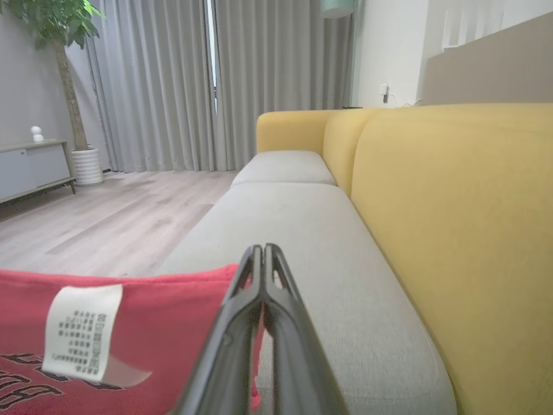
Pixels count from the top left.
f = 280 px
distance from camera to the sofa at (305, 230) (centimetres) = 76.0
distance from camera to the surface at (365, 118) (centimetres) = 130.9
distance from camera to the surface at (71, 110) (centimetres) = 272.2
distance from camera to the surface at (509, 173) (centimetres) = 37.4
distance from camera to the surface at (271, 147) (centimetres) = 252.4
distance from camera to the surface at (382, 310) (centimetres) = 47.4
